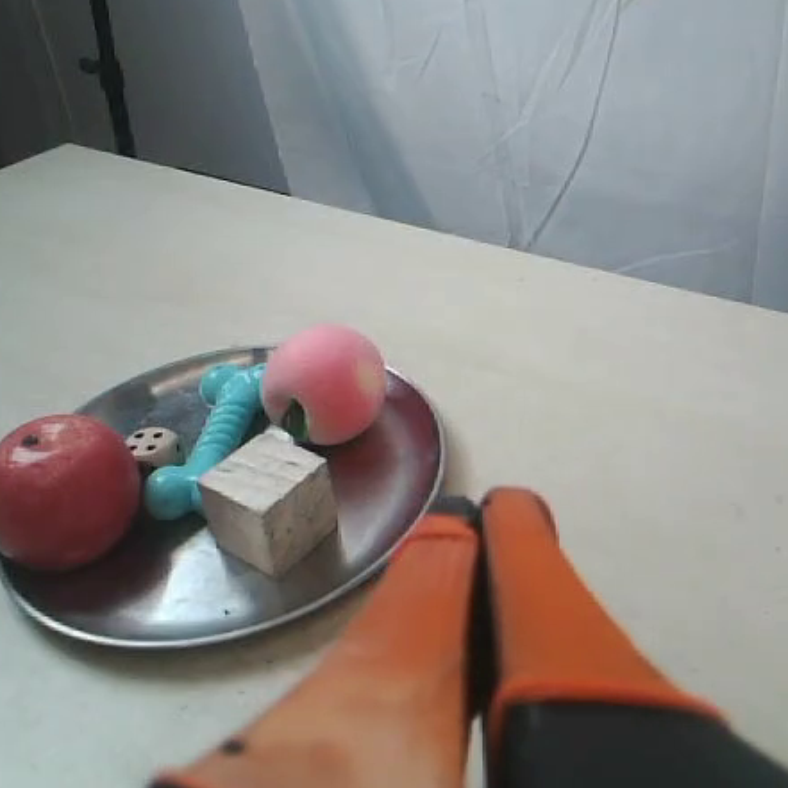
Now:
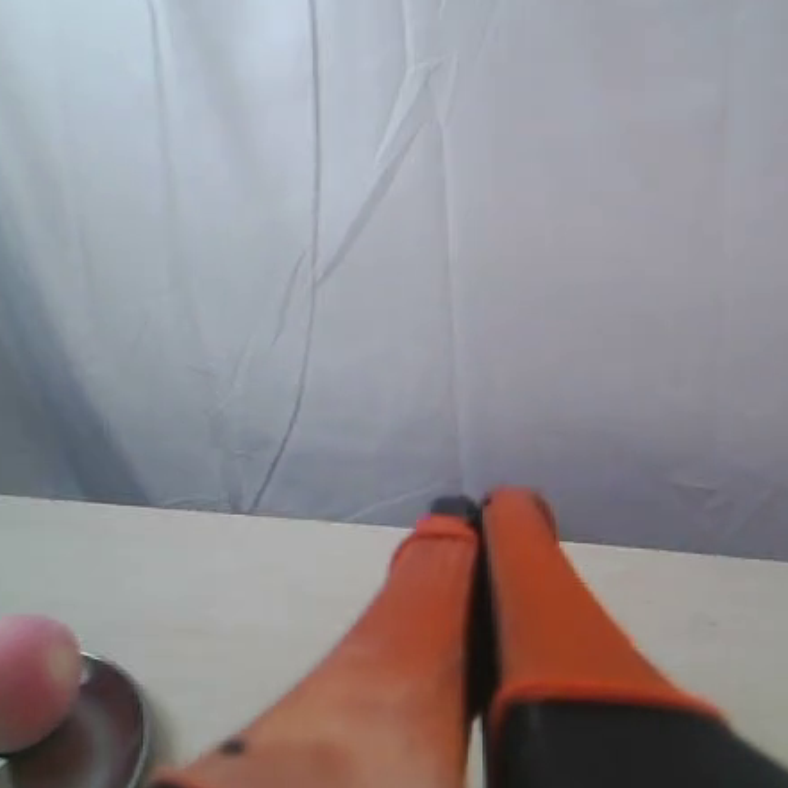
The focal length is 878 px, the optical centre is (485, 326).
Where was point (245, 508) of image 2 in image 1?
[525, 242]
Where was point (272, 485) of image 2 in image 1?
[553, 221]
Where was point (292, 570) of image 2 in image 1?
[574, 316]
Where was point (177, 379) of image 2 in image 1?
[466, 102]
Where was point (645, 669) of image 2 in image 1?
on the gripper
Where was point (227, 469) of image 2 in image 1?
[508, 200]
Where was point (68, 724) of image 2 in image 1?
[375, 428]
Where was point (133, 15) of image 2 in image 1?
out of view
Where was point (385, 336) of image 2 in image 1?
[694, 74]
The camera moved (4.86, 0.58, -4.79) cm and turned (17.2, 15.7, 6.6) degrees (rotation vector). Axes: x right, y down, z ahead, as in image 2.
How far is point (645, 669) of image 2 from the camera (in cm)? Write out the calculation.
Match in image 1: it moves with the camera, so can't triangulate
Estimated depth ≈ 7.7 cm
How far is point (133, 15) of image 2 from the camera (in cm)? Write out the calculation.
Match in image 1: out of view, so can't triangulate
Estimated depth ≈ 87.2 cm
